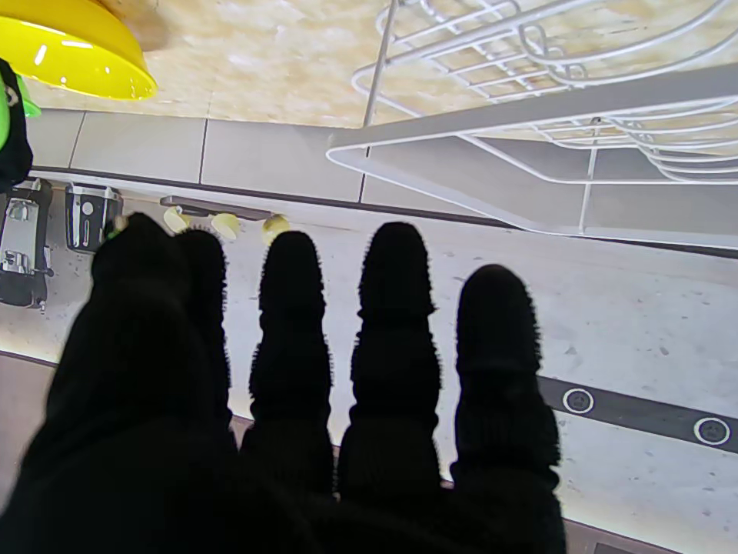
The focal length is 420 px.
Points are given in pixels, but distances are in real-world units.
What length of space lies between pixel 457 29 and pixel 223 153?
386mm

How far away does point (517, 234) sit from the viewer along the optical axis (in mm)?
523

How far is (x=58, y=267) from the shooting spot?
0.615 m

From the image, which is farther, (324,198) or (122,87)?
(324,198)

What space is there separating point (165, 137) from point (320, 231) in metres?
0.272

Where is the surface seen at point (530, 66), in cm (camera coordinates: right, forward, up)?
(11.3, 32.0, 15.0)

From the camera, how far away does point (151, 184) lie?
1.912 feet

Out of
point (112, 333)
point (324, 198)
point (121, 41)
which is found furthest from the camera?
point (324, 198)

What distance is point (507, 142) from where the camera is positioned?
511mm

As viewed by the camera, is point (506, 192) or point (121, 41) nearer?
point (121, 41)

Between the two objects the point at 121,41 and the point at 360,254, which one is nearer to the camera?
the point at 121,41

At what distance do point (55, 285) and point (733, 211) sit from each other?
0.879 m

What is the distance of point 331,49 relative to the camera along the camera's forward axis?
0.331m

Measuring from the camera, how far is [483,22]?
0.275m

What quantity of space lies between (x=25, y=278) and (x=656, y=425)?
90.5cm

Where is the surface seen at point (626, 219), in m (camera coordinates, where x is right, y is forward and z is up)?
(0.257, 0.463, 0.057)

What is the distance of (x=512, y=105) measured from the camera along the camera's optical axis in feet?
0.555

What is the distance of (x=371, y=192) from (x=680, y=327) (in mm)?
378

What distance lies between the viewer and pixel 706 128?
360mm

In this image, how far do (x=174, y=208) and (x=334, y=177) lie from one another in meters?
0.244

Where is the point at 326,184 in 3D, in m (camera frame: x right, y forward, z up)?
(-0.058, 0.552, 0.122)

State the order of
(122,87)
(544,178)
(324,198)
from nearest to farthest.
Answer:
(122,87), (544,178), (324,198)

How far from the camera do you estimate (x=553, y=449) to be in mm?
98
